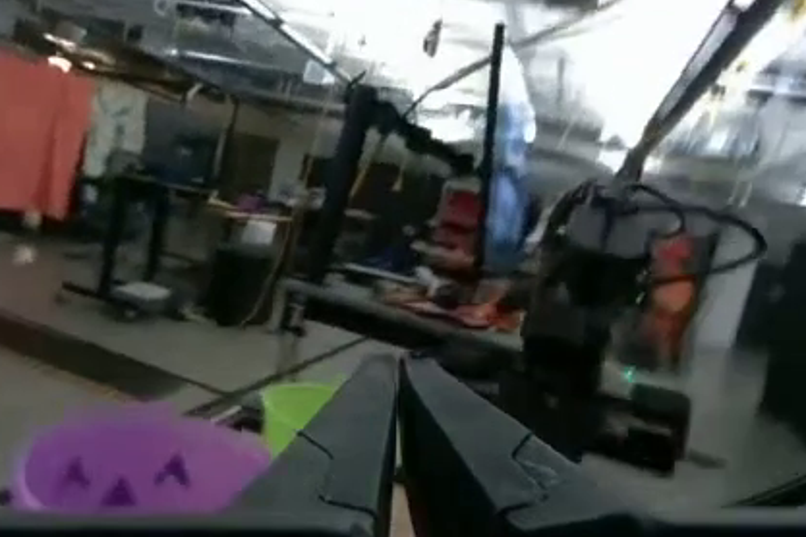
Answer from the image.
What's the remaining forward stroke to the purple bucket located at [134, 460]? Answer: ~11.5 inches.
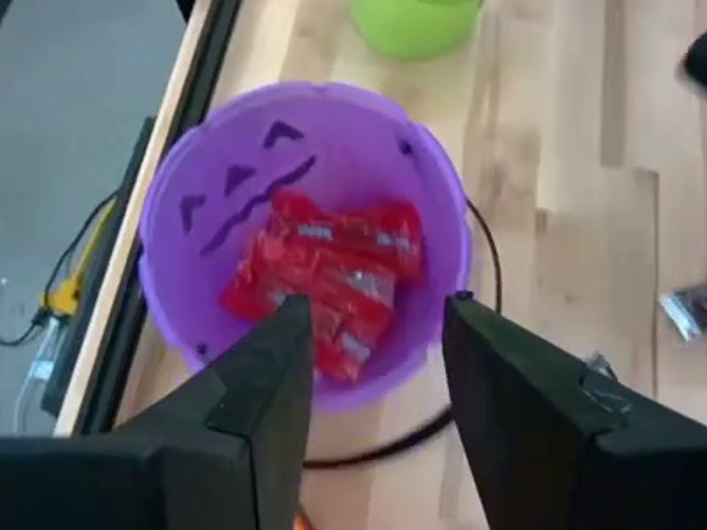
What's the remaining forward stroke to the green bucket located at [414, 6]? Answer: ~13.0 inches.
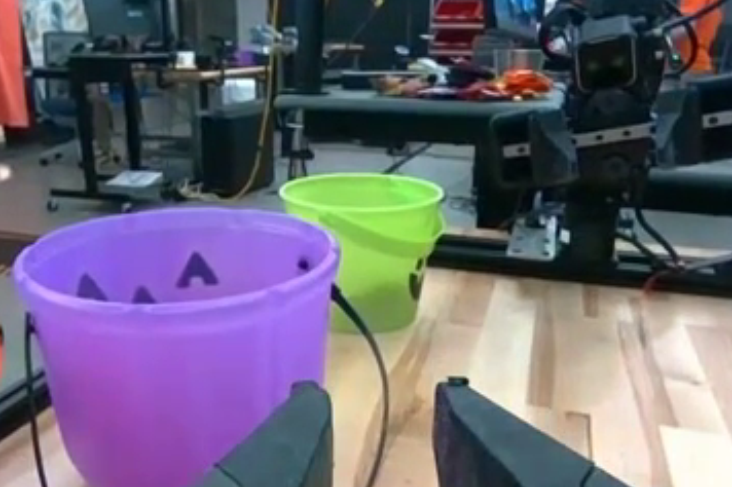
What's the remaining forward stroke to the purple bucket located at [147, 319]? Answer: ~6.5 inches.
